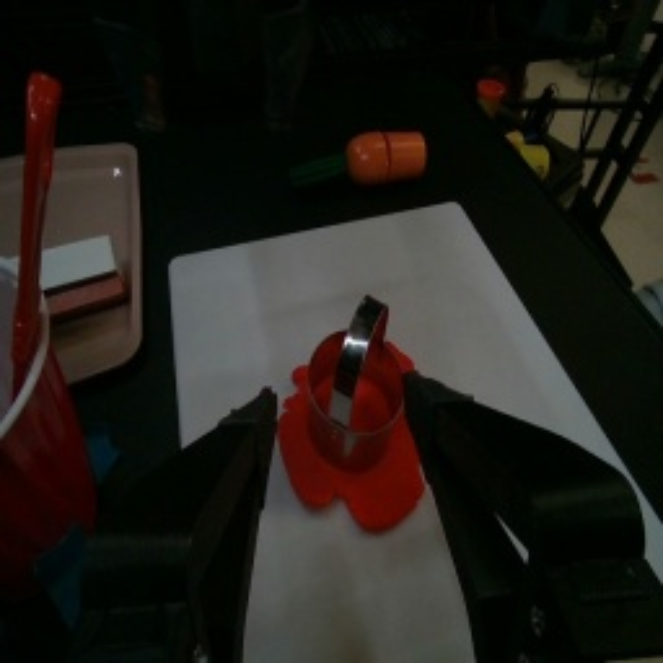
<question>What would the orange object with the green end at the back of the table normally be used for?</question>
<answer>It looks like a toy carrot, which is normally used for pretend play.</answer>
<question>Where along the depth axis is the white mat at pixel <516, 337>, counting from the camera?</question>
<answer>Around 12.1 in</answer>
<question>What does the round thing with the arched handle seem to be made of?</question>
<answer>It seems to be made of shiny metal.</answer>
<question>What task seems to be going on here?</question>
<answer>The gripper seems to be cutting a shape out of flattened red dough with a round cutter.</answer>
